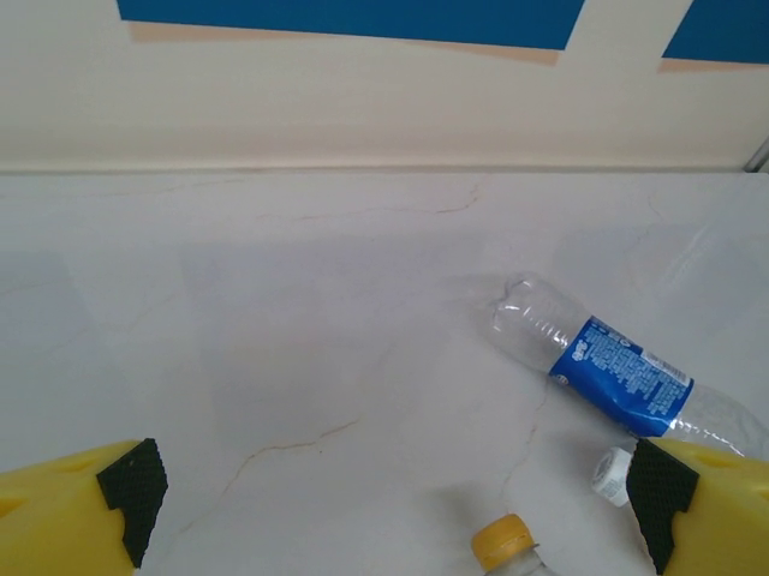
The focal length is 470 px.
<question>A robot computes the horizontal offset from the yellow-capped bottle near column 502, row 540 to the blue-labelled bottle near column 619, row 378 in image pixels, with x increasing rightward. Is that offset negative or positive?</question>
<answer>positive</answer>
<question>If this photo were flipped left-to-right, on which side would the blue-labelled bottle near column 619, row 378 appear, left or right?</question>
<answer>left</answer>
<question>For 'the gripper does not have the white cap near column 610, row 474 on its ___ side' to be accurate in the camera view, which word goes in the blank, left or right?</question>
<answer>left</answer>
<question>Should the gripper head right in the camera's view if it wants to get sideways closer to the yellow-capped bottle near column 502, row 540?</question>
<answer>yes</answer>
